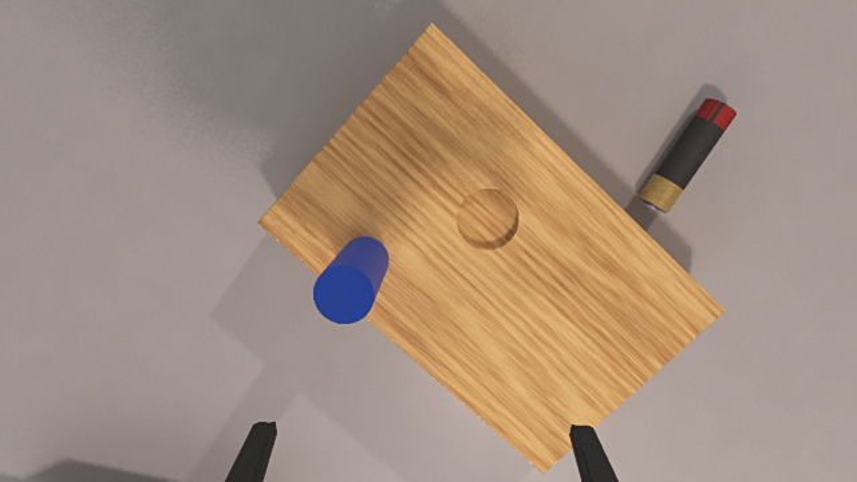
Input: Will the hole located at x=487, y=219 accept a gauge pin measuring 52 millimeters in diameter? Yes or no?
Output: no
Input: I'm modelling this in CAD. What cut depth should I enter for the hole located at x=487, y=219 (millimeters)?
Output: 5
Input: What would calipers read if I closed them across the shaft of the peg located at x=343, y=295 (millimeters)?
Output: 20
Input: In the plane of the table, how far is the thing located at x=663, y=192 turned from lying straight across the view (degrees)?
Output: 59
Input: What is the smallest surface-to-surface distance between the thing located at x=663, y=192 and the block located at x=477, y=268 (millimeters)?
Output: 12
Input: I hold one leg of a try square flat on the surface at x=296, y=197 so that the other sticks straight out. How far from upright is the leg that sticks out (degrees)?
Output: 0
